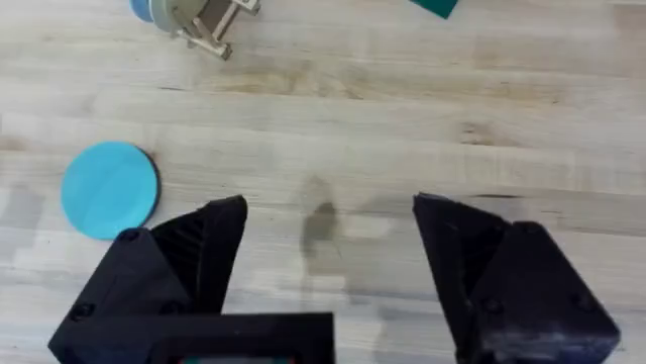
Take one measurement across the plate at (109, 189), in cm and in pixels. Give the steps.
Physical size ~ 12.0 cm
Edges: (64, 211), (156, 166)
Apparent size = sqrt((156 - 64)**2 + (211 - 166)**2) = 102 px
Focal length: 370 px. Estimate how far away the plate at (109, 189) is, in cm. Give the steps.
Depth = focal length * physical size / apparent size = 370 * 12.0 / 102 = 43.5 cm
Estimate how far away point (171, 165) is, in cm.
44.1
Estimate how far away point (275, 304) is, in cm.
41.6
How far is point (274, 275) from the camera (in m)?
0.42
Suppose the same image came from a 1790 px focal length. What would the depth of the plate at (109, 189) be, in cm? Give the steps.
Depth = focal length * physical size / apparent size = 1790 * 12.0 / 102 = 210.6 cm
